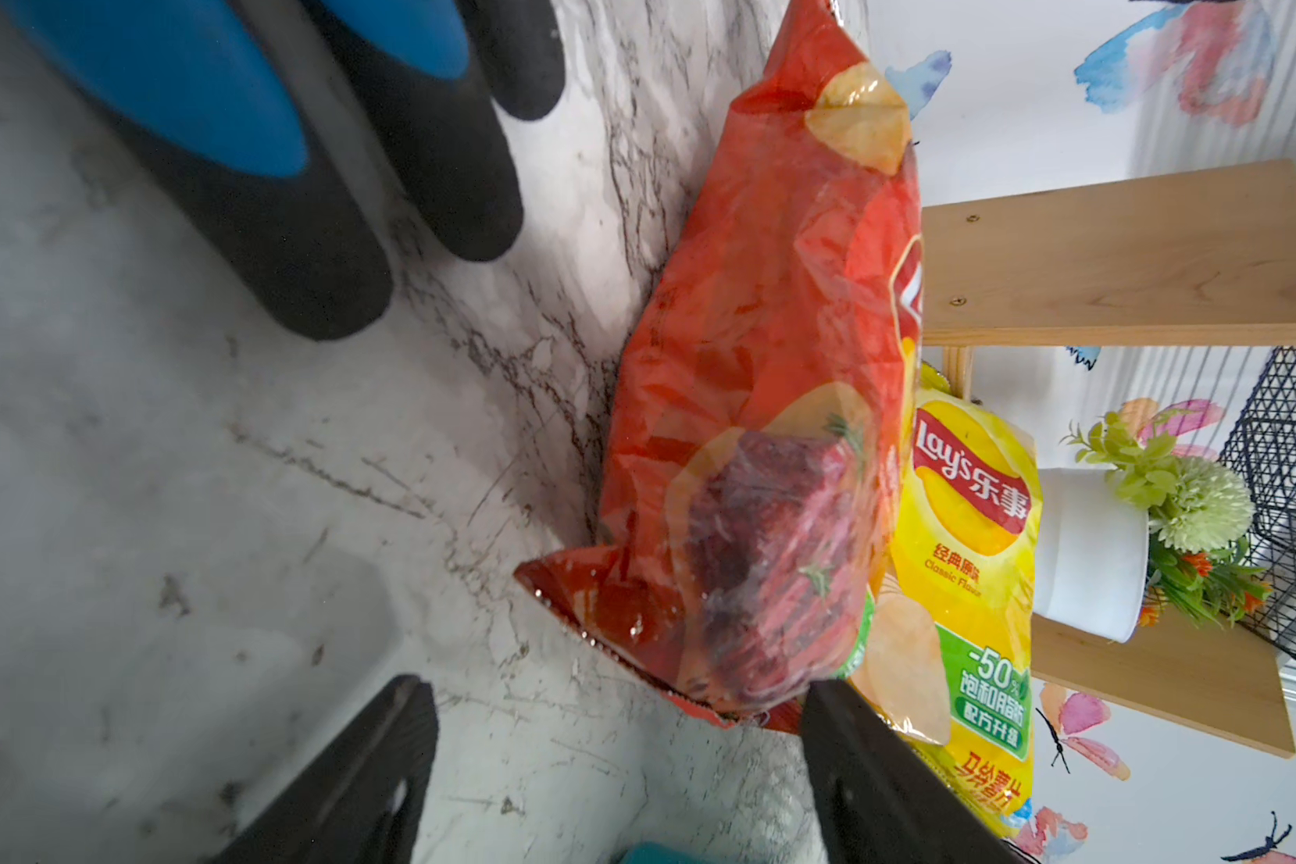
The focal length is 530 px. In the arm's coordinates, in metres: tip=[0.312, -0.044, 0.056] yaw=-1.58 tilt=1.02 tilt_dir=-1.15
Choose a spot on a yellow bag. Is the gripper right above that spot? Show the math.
Yellow bag: pixel (946, 676)
Spot straight below the gripper: (460, 631)
Offset right in the image ~ 0.179 m
Offset up in the image ~ -0.071 m
Image right, in the arm's axes = (cos(yaw), sin(yaw)) = (cos(-1.58), sin(-1.58)) = (-0.009, -1.000)
Image up, in the arm's axes = (-sin(yaw), cos(yaw)) = (1.000, -0.009)
Move = offset right * image right + offset up * image up = 0.179 * (-0.009, -1.000) + (-0.071) * (1.000, -0.009) = (-0.073, -0.178) m
Target = tip + move = (0.312, -0.044) + (-0.073, -0.178) = (0.239, -0.222) m
Length of the move = sqrt((-0.073)**2 + (-0.178)**2) = 0.192 m
Lined up (within 0.02 m)? 0.192 >= 0.02, so no
